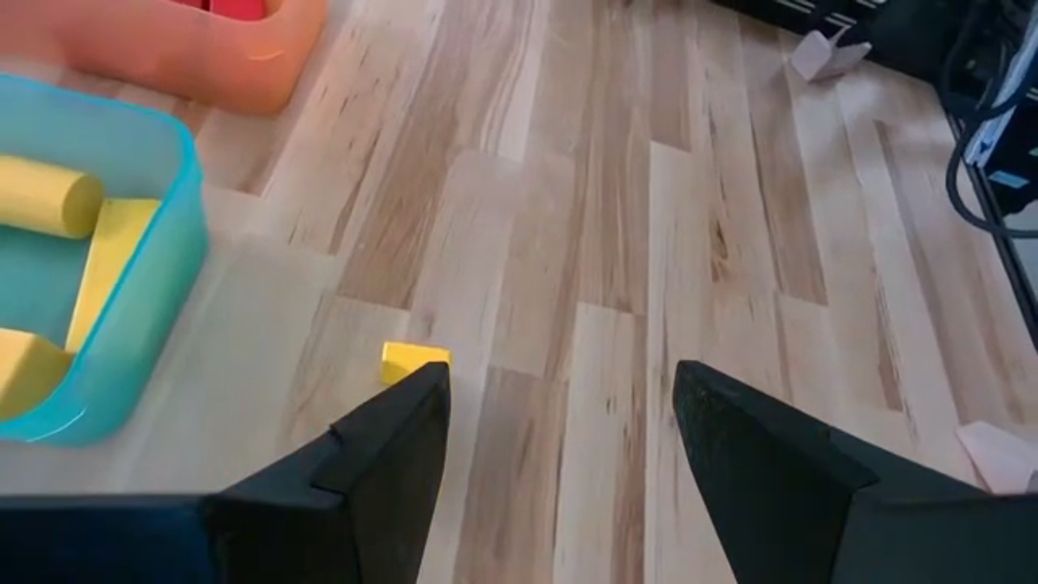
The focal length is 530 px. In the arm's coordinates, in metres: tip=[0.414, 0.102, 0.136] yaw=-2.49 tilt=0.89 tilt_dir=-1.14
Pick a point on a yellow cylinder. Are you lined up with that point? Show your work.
Yellow cylinder: at (52, 195)
Where the gripper would land if it went straight down: (464, 494)
Offset right in the image ≈ -0.183 m
Offset up in the image ≈ 0.107 m
Image right, in the arm's axes = (cos(yaw), sin(yaw)) = (cos(-2.49), sin(-2.49)) = (-0.795, -0.606)
Image up, in the arm's axes = (-sin(yaw), cos(yaw)) = (0.606, -0.795)
Move = offset right · image right + offset up · image up = -0.183 · (-0.795, -0.606) + 0.107 · (0.606, -0.795) = (0.210, 0.026) m
Target = tip + move = (0.414, 0.102) + (0.210, 0.026) = (0.624, 0.128) m
Distance to move = √(0.210² + 0.026²) = 0.212 m
Lined up (within 0.02 m)? 0.212 ≥ 0.02, so no
